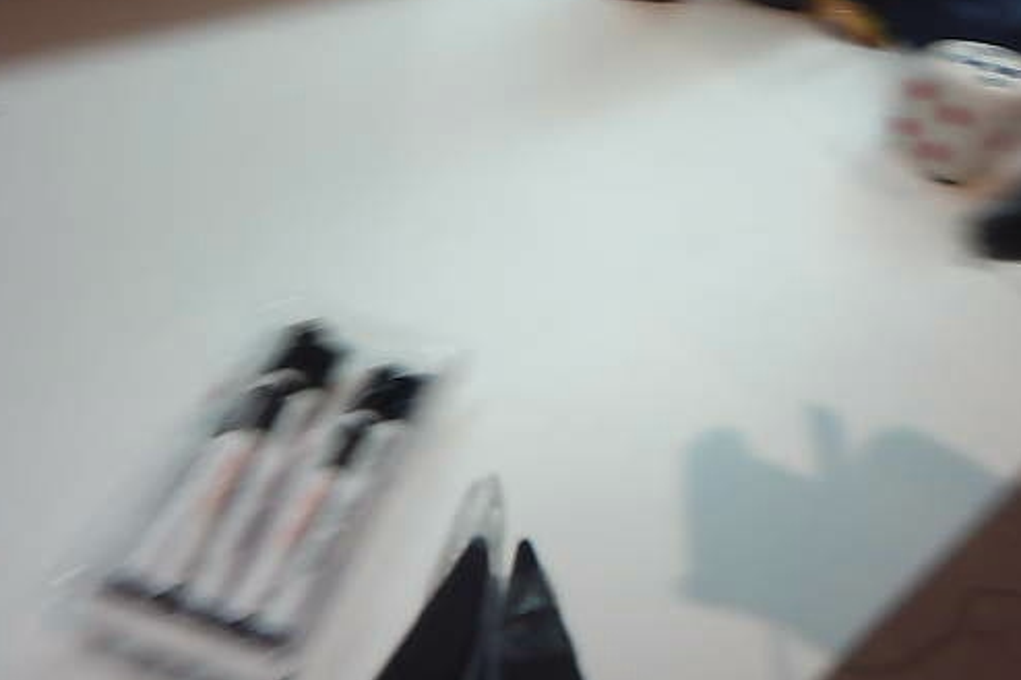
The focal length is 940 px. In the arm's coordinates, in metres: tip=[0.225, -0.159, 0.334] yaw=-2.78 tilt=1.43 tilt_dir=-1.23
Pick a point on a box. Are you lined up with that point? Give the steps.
Box: at (129, 616)
Where the gripper would land if lowered vertically: below the image
Offset right in the image ≈ -0.138 m
Offset up in the image ≈ 0.144 m
Image right, in the arm's axes = (cos(yaw), sin(yaw)) = (cos(-2.78), sin(-2.78)) = (-0.935, -0.354)
Image up, in the arm's axes = (-sin(yaw), cos(yaw)) = (0.354, -0.935)
Move = offset right × image right + offset up × image up = -0.138 × (-0.935, -0.354) + 0.144 × (0.354, -0.935) = (0.180, -0.086) m
New position = tip + move = (0.225, -0.159) + (0.180, -0.086) = (0.405, -0.245) m
Distance to move = √(0.180² + (-0.086)²) = 0.199 m
Lined up (within 0.02 m)? 0.199 ≥ 0.02, so no
